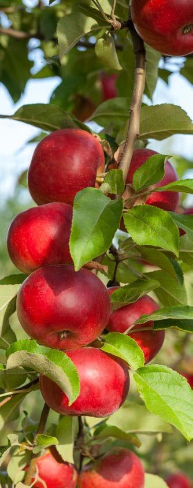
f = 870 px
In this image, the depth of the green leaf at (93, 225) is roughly 66.2cm.
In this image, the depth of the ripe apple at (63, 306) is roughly 70.8cm.
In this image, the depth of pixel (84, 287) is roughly 71.6cm.
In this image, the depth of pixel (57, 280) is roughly 71.4cm.
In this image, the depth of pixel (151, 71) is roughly 95.5cm.
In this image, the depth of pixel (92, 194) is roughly 68.7cm.
